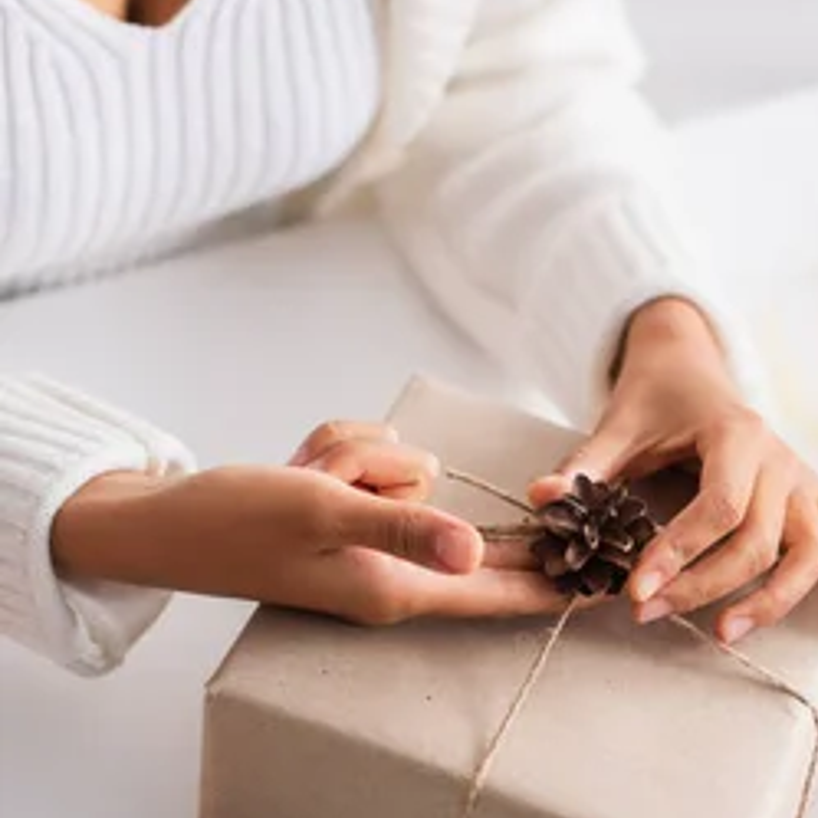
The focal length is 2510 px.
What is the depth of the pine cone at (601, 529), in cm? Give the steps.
Edges: (530, 536), (655, 536)
Real span ≈ 4.0 cm
Span in the image = 655 - 530 = 125 px
Depth = focal length * real span / span in the image = 2510 * 4.0 / 125 = 80.3 cm
